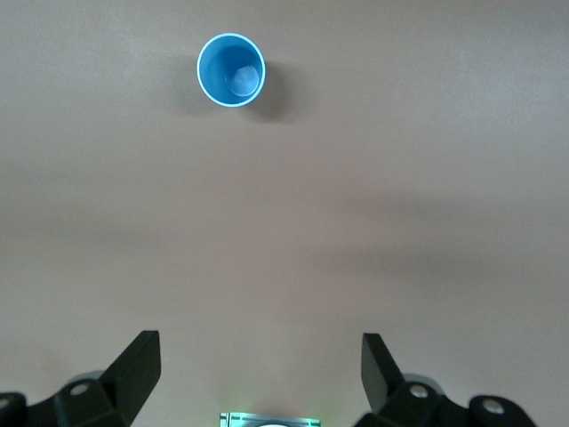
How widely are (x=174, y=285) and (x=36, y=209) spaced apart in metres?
0.249

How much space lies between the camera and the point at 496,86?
19.46 inches

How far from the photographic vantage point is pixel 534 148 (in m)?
0.519

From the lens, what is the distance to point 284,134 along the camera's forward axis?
51.4 cm

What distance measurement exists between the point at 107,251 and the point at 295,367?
1.283 ft

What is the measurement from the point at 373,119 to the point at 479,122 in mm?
159

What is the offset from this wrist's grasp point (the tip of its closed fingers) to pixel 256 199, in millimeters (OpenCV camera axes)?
(-37, -84, 379)

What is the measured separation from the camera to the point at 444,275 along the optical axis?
1.900ft

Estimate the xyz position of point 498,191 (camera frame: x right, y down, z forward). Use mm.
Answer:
(334, -37, 538)

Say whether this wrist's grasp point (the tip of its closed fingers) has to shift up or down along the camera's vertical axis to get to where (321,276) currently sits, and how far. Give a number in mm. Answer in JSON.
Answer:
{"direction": "down", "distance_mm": 43}

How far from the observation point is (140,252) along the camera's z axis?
56.9 cm

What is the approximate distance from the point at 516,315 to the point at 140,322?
664 mm

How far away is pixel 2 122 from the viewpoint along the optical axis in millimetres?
509

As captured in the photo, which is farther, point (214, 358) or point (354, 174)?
point (214, 358)

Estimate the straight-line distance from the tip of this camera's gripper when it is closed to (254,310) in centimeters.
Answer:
45.1

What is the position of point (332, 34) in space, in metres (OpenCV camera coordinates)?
(0.063, -0.251, 0.475)

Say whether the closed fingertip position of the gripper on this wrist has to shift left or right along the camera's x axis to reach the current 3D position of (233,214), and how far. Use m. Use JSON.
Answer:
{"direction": "left", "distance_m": 0.074}

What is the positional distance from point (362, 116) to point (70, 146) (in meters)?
0.442

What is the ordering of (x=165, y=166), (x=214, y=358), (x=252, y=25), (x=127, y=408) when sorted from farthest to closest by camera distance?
(x=214, y=358)
(x=165, y=166)
(x=252, y=25)
(x=127, y=408)

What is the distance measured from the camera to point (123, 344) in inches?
24.46

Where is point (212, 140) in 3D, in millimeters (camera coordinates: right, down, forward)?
(-112, -111, 517)

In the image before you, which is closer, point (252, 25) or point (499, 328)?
point (252, 25)

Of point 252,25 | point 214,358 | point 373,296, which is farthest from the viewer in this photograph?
point 214,358

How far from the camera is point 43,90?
19.53 inches

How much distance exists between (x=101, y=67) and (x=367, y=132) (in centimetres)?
39.6

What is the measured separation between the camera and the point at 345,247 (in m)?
0.565

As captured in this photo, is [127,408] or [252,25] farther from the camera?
[252,25]
